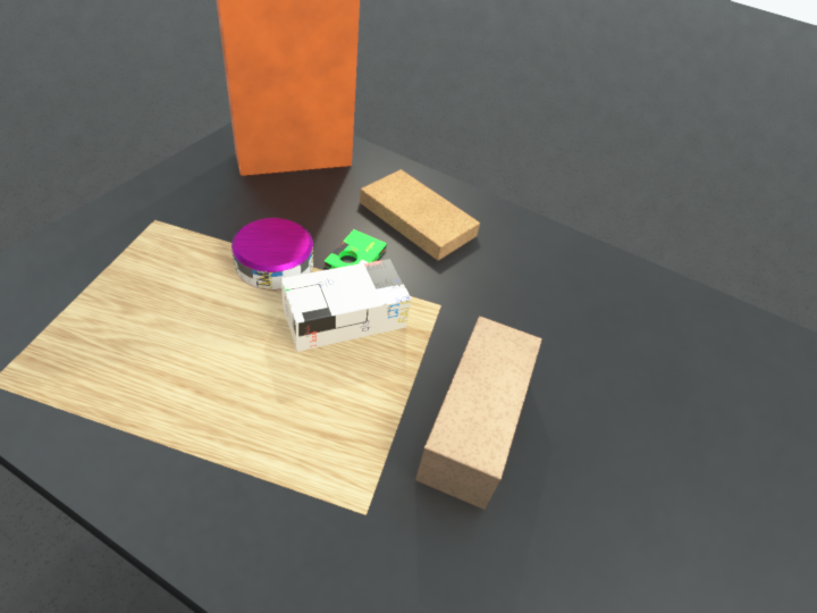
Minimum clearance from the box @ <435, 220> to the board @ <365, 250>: 3 cm
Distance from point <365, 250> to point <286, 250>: 10 cm
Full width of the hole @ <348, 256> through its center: 2 cm
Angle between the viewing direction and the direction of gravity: 43°
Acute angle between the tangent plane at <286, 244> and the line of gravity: 90°
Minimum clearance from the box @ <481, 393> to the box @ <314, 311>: 7 cm
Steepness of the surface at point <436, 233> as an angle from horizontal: 0°
